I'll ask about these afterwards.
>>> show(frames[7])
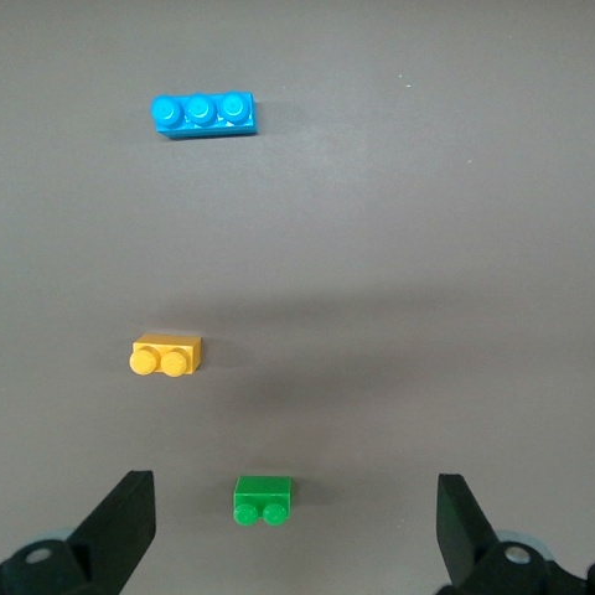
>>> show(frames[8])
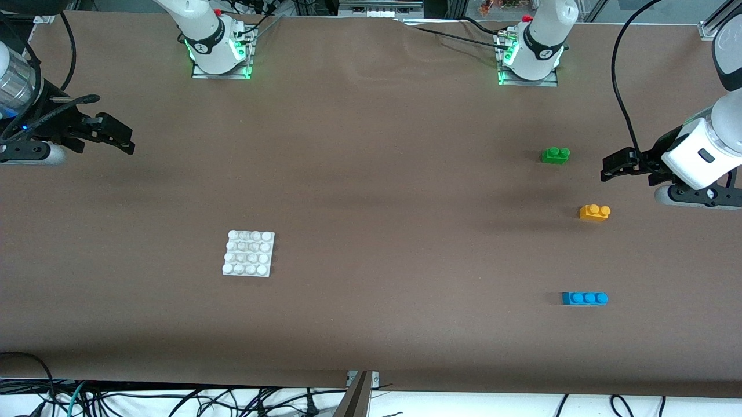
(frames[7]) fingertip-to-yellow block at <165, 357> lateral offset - left by 155 millimetres
